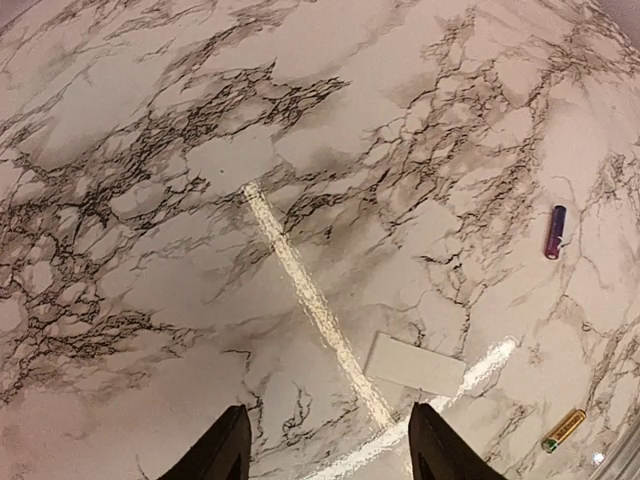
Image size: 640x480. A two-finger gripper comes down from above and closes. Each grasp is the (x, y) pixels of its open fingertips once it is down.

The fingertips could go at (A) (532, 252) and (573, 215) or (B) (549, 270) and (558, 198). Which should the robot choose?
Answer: B

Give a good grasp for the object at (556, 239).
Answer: [[539, 222], [567, 241]]

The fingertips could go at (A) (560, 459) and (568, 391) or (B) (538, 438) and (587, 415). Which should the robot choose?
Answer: A

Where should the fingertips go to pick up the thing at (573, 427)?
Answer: [[556, 415], [566, 444]]

